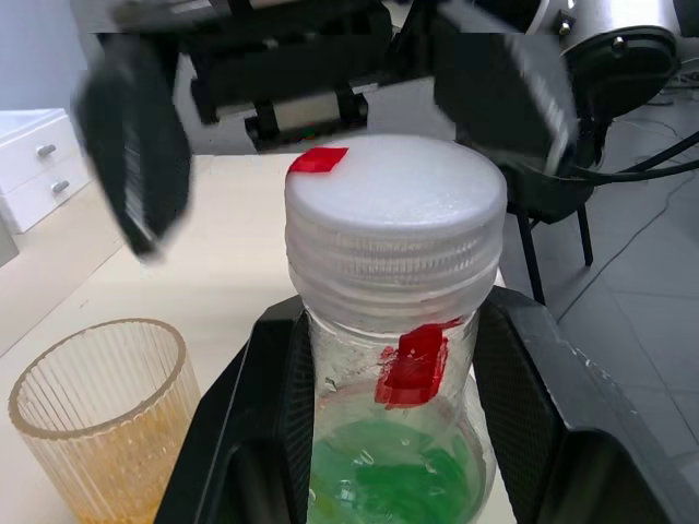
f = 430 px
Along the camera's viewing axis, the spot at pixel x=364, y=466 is 87mm out.
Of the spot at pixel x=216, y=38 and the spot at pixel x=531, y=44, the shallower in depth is the spot at pixel x=531, y=44.
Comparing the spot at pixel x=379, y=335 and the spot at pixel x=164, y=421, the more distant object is the spot at pixel x=164, y=421.
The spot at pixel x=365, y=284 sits 62mm from the camera.
